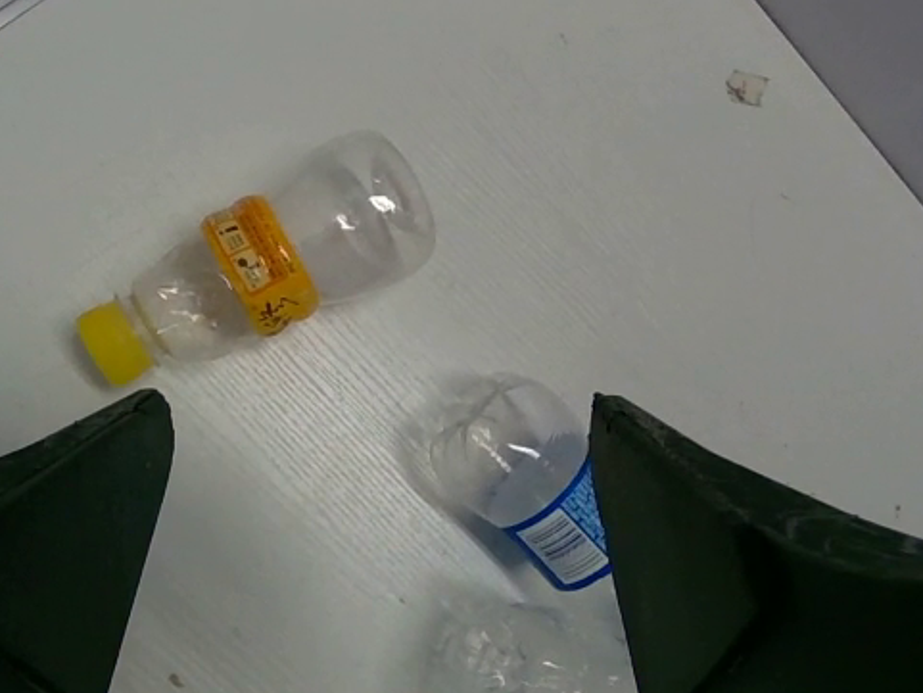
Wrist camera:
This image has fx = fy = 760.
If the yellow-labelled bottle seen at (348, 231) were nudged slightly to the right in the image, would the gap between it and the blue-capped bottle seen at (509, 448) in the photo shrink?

yes

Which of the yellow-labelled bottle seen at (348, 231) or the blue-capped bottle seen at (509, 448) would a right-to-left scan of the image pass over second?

the yellow-labelled bottle

